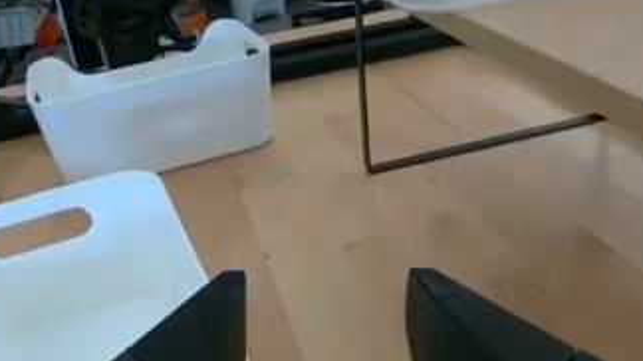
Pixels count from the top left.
**How far from the camera would you say the surface at (211,284) is? (Unit: m)**
0.096 metres.

**Which is the far one, the surface at (276,215) or the surface at (324,10)?**
The surface at (324,10).

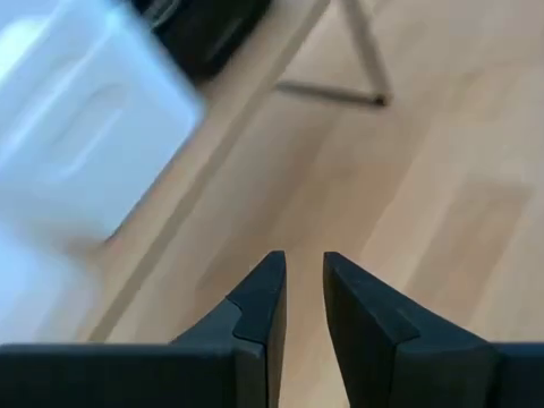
**How far from the camera would you say the surface at (52,162) is? (Unit: m)**
0.197 metres.

**Which is the far one, the surface at (518,211) or the surface at (19,227)?**
The surface at (518,211).

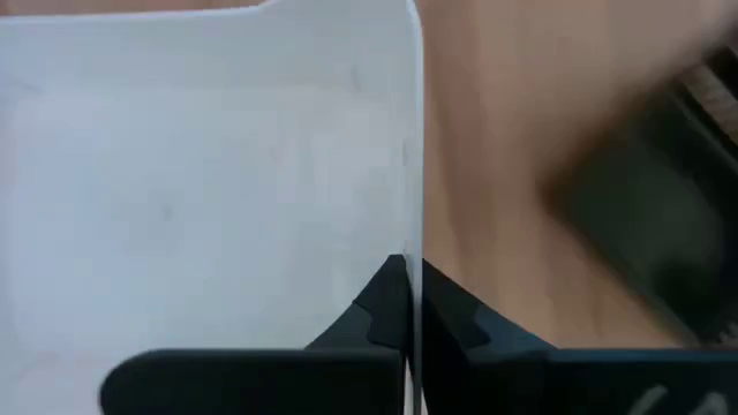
**How far from the camera would you say the surface at (373,92) is? (Unit: m)**
0.179 metres.

